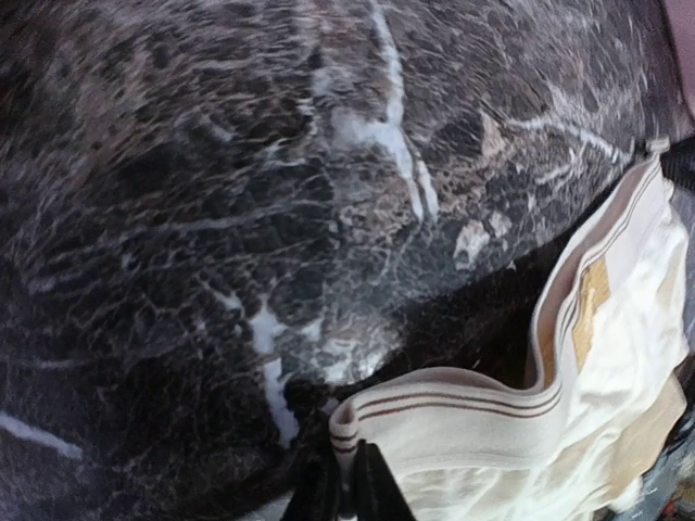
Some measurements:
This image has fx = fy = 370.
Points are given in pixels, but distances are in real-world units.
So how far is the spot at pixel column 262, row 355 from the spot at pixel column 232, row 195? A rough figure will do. About 4 centimetres
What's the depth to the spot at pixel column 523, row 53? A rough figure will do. About 12 centimetres
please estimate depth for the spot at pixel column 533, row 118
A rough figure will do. About 12 centimetres
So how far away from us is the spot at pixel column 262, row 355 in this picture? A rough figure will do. About 9 centimetres
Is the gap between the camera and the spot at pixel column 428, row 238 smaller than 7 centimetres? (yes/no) No
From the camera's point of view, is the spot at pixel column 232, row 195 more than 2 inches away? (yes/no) Yes
